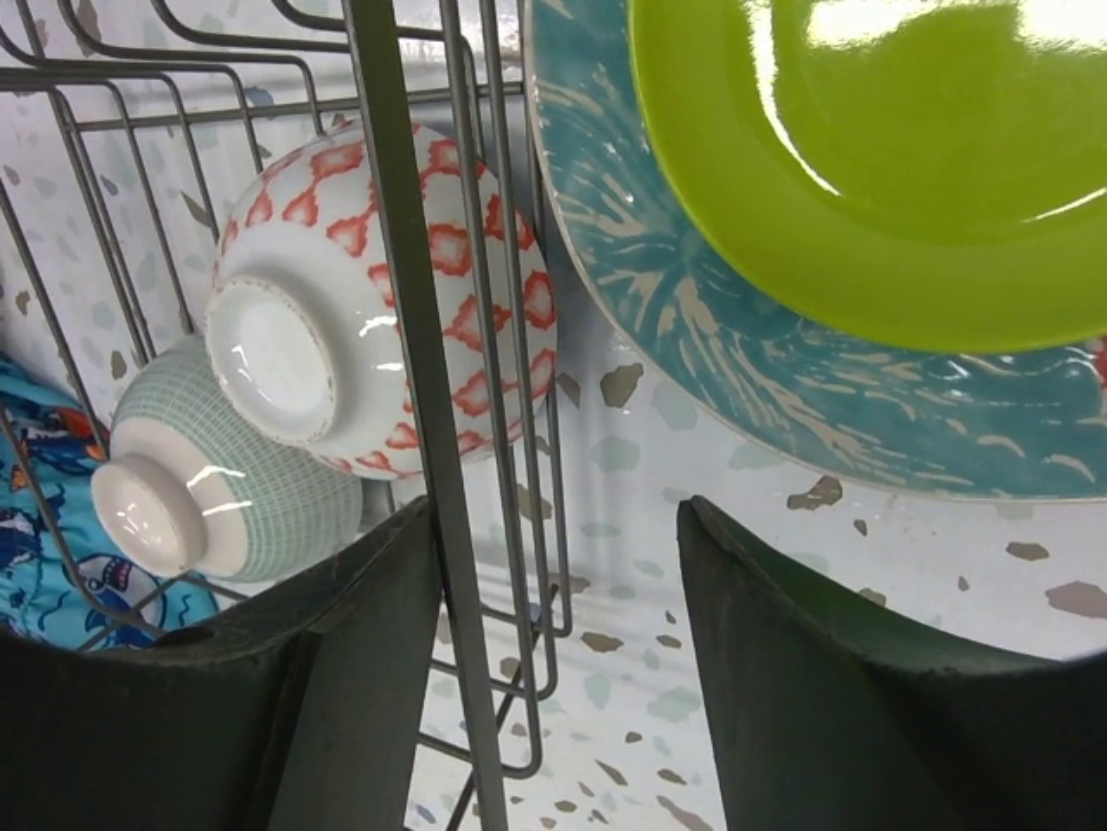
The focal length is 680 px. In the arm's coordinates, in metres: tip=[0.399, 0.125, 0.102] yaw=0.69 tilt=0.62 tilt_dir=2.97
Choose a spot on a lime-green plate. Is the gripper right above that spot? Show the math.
Lime-green plate: at (893, 160)
Where the gripper would land: (681, 378)
Gap right in the picture ≈ 0.053 m
Gap up in the picture ≈ 0.069 m
Picture right, in the arm's axes = (cos(yaw), sin(yaw)) = (cos(0.69), sin(0.69)) = (0.771, 0.637)
Picture up, in the arm's axes = (-sin(yaw), cos(yaw)) = (-0.637, 0.771)
Move = gap right × picture right + gap up × picture up = 0.053 × (0.771, 0.637) + 0.069 × (-0.637, 0.771) = (-0.003, 0.087) m
Goal = tip + move = (0.399, 0.125) + (-0.003, 0.087) = (0.396, 0.212) m
Distance to move = √((-0.003)² + 0.087²) = 0.087 m
Lined up (within 0.02 m)? 0.087 ≥ 0.02, so no
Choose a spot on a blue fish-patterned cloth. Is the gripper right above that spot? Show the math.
Blue fish-patterned cloth: at (44, 606)
Where the gripper would land: (681, 378)
Gap right in the picture ≈ -0.340 m
Gap up in the picture ≈ -0.167 m
Picture right, in the arm's axes = (cos(yaw), sin(yaw)) = (cos(0.69), sin(0.69)) = (0.771, 0.637)
Picture up, in the arm's axes = (-sin(yaw), cos(yaw)) = (-0.637, 0.771)
Move = gap right × picture right + gap up × picture up = -0.340 × (0.771, 0.637) + (-0.167) × (-0.637, 0.771) = (-0.156, -0.345) m
Goal = tip + move = (0.399, 0.125) + (-0.156, -0.345) = (0.243, -0.220) m
Distance to move = √((-0.156)² + (-0.345)²) = 0.379 m
Lined up (within 0.02 m)? 0.379 ≥ 0.02, so no
